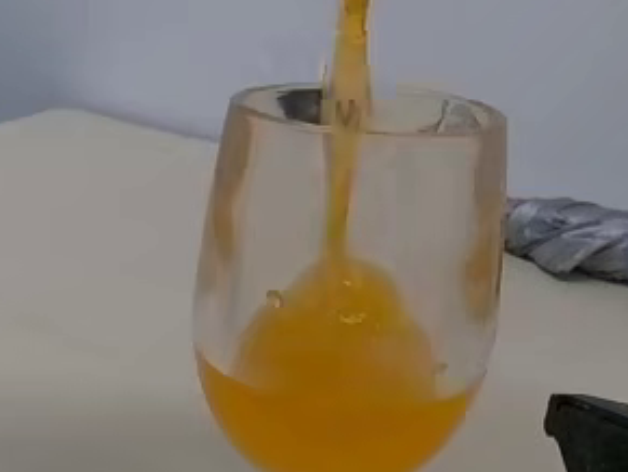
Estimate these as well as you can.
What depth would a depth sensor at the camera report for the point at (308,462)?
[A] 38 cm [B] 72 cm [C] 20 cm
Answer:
C
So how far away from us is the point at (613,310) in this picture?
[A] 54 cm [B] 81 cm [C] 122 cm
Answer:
A
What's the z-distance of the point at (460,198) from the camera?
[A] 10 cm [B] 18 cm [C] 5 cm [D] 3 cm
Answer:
B
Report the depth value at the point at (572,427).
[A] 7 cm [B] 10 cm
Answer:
B
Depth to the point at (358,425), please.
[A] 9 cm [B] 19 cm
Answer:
B
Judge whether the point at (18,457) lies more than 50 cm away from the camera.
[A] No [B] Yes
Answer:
A
